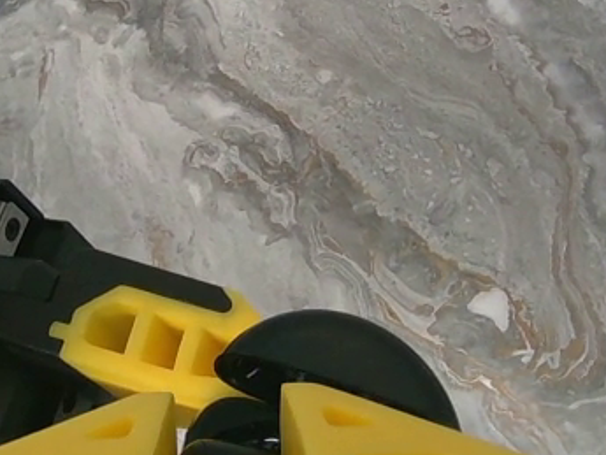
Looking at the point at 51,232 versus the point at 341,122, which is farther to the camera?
the point at 341,122

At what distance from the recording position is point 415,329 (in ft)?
1.235

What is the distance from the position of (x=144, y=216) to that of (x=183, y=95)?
94 mm

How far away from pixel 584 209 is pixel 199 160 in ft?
0.783

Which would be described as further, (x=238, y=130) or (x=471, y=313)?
(x=238, y=130)

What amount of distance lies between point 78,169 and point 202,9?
0.156 m

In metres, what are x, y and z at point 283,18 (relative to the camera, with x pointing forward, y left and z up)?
(0.476, 0.014, 0.148)

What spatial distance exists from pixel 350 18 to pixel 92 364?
36.1 centimetres

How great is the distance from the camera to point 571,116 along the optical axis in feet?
1.241

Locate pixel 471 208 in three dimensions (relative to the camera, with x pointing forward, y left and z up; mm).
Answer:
(384, -90, 11)

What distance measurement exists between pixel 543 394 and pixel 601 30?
19.7cm

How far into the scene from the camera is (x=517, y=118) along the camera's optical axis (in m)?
0.389

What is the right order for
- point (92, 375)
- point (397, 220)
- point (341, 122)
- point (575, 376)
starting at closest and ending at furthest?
1. point (92, 375)
2. point (575, 376)
3. point (397, 220)
4. point (341, 122)

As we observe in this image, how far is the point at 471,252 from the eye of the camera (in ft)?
1.239

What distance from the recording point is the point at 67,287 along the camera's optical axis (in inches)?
5.92

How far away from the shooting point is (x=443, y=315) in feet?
1.225

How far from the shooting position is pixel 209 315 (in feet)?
0.503

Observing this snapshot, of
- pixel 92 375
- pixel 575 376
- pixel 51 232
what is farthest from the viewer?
pixel 575 376

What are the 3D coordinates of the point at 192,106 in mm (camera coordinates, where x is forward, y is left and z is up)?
(484, 80, 87)

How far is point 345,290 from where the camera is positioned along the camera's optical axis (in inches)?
15.67

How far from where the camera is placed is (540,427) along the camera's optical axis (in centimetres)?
34.1

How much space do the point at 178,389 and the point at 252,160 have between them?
0.314m

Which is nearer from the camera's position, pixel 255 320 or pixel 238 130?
pixel 255 320
